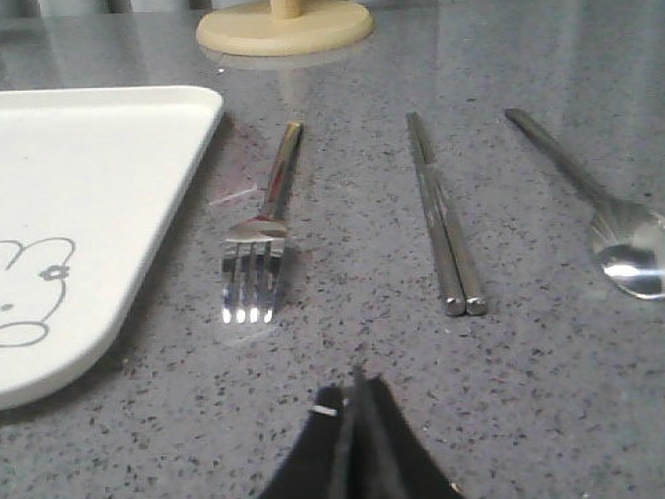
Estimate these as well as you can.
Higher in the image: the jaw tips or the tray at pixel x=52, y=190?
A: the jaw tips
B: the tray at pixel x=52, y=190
B: the tray at pixel x=52, y=190
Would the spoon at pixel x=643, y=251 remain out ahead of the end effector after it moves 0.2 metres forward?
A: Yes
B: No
B: No
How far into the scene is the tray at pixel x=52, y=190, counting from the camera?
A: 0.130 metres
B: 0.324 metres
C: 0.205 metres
B: 0.324 metres
